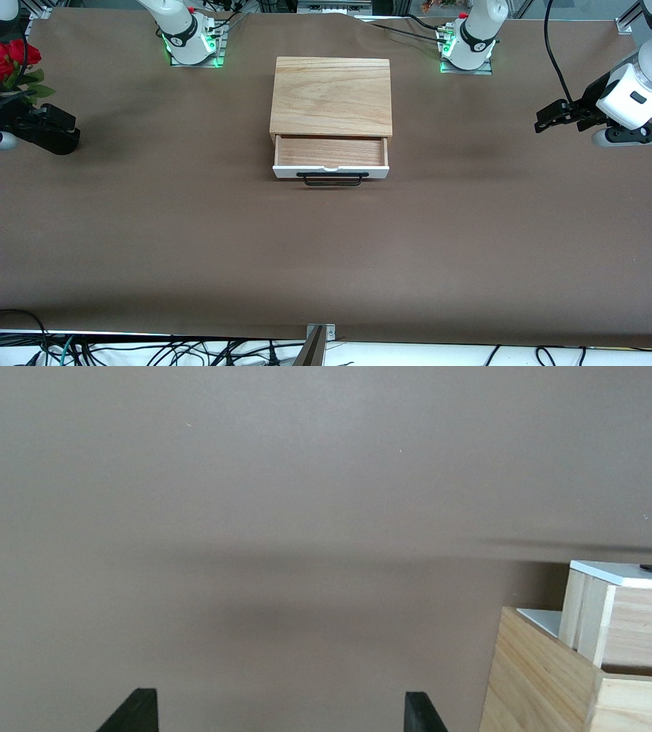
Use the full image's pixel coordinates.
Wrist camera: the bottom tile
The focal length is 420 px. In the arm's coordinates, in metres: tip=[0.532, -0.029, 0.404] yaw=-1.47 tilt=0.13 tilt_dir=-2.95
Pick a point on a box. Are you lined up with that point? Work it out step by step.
Box: at (550, 714)
Where the gripper would land: (298, 522)
Error right in the image: about 0.282 m
Error up in the image: about -0.202 m
Image right, in the arm's axes = (cos(yaw), sin(yaw)) = (cos(-1.47), sin(-1.47)) = (0.101, -0.995)
Image up, in the arm's axes = (-sin(yaw), cos(yaw)) = (0.995, 0.101)
Move = error right * image right + error up * image up = 0.282 * (0.101, -0.995) + (-0.202) * (0.995, 0.101) = (-0.173, -0.301) m
New position = tip + move = (0.532, -0.029) + (-0.173, -0.301) = (0.359, -0.330) m
Length of the move = sqrt((-0.173)^2 + (-0.301)^2) = 0.347 m
Lined up (within 0.02 m)? 0.347 >= 0.02, so no
